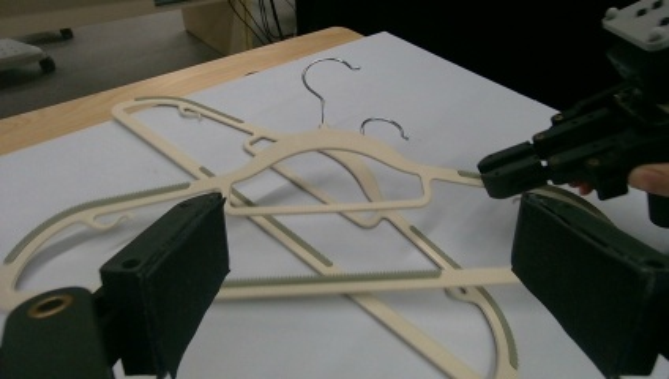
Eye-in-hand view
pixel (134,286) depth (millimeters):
60
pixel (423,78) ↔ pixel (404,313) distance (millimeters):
350
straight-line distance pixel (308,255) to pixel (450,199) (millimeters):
144
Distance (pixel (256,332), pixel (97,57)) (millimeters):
1886
